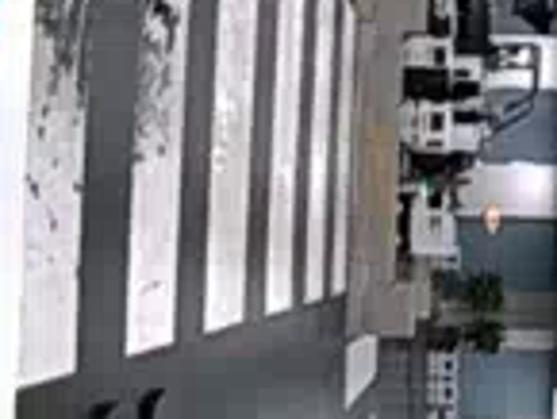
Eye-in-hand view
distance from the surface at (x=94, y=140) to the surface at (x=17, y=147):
1.82m
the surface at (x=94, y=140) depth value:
2.48m
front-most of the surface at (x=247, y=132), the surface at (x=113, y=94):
the surface at (x=113, y=94)
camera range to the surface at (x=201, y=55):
3.27m
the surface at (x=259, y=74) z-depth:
4.03m
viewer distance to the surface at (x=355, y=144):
6.53m
